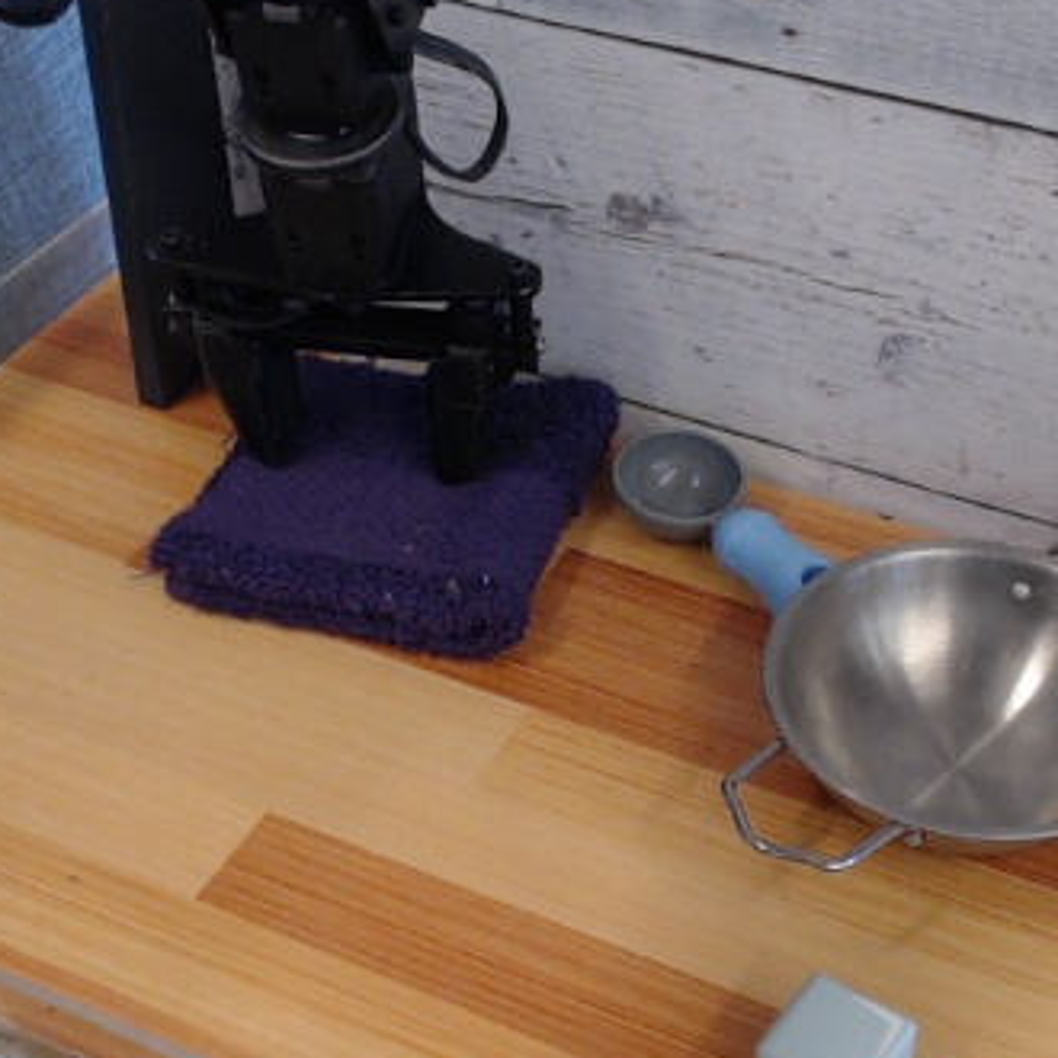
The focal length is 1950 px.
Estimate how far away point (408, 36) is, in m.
0.46
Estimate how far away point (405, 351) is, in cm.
52.5
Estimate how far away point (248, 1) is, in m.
0.44
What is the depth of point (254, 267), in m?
0.51
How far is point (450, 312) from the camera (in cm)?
52.2
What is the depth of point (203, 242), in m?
0.52
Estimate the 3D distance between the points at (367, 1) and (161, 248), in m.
0.11
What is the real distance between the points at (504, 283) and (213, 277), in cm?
7.8
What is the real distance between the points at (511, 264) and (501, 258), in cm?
0.4
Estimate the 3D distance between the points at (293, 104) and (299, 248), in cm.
4.4
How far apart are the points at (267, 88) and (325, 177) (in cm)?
2.4
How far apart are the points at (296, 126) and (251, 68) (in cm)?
1.7
